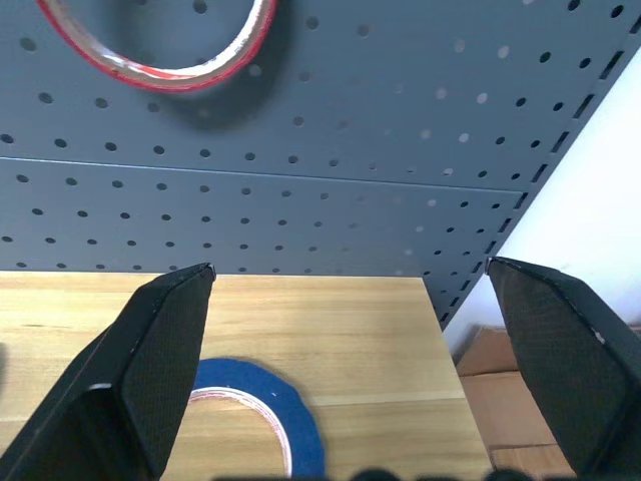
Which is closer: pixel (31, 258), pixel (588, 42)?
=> The nearer one is pixel (588, 42).
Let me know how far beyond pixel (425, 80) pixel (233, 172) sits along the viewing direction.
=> Depth difference is 3.1 cm.
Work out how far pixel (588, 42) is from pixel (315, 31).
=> Best guess: 13.0 cm.
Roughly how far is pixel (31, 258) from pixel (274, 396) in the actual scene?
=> I get 18.7 cm.
